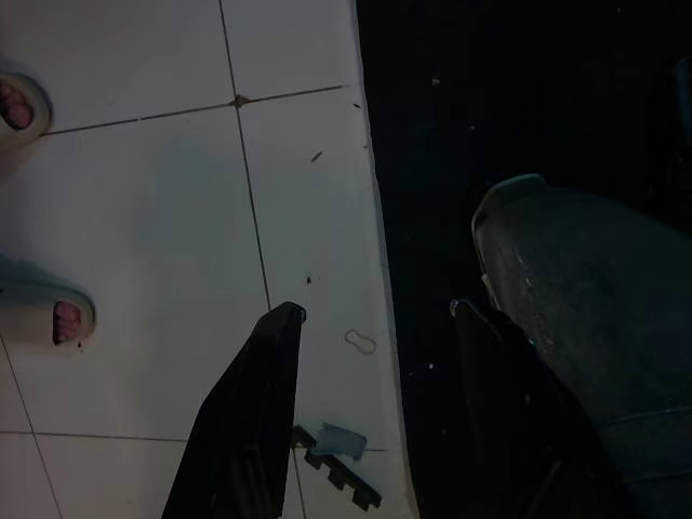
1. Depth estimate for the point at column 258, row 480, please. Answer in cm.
7 cm
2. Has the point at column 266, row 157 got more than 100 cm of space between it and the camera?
No
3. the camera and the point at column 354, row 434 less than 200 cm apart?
Yes
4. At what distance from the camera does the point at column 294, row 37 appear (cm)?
58 cm
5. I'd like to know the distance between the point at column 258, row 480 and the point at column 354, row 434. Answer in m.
0.71 m
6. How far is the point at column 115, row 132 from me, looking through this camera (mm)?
638 mm
